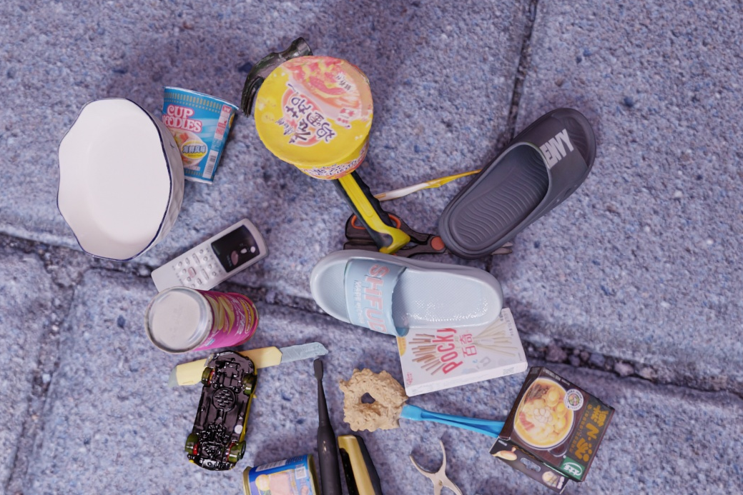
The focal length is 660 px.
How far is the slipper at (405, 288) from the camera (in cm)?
82.2
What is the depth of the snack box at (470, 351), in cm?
84.6
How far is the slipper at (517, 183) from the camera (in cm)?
85.7
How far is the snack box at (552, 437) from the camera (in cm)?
83.7
